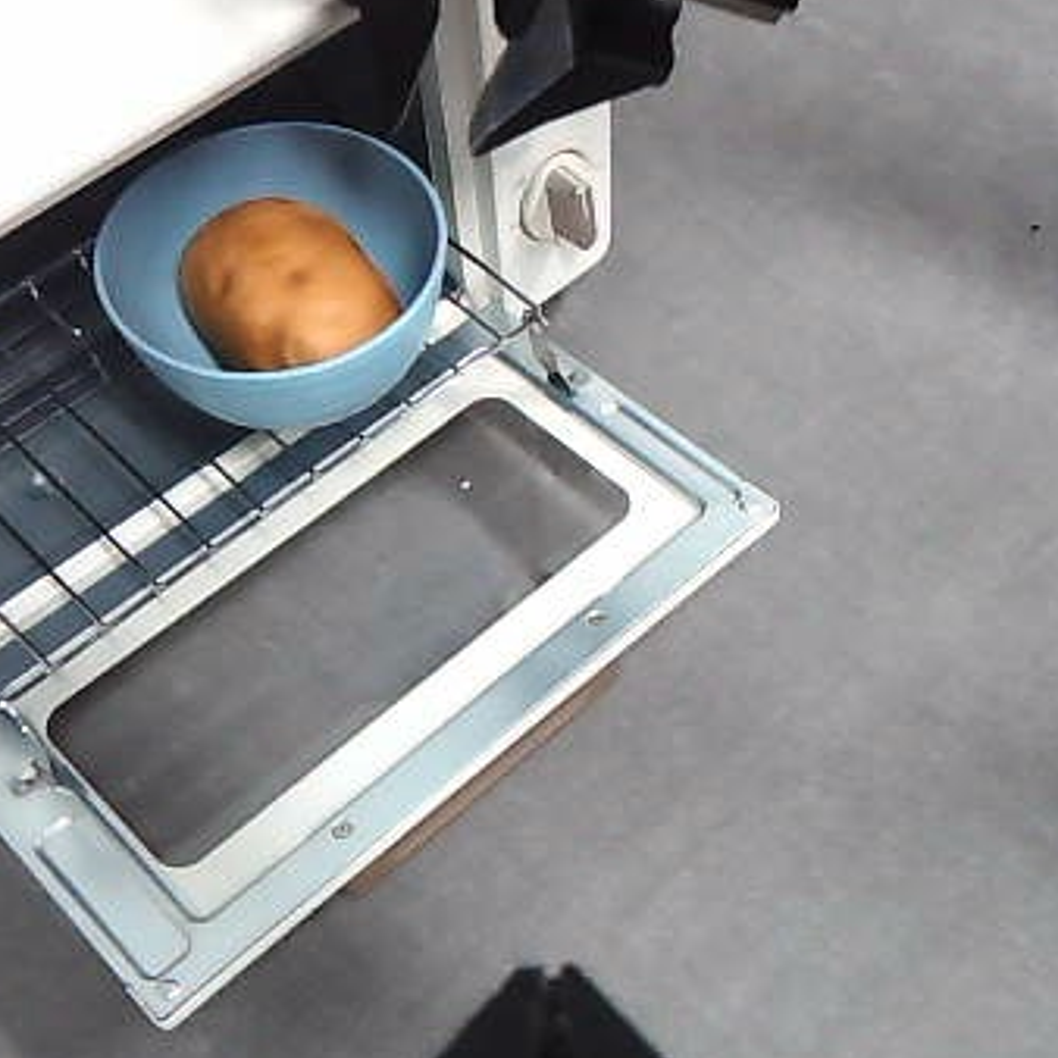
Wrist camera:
Input: If a camera's view just spans the potato at pixel [283, 289], would the blue bowl at pixel [339, 170] at that same distance fit inside it too?
Output: No.
Input: If the photo were rotated 180 degrees, which side would the blue bowl at pixel [339, 170] end up on, left or right?
Output: Right.
Input: Because of the potato at pixel [283, 289], which side of the frame is the safe lane, left or right?
Output: Right.
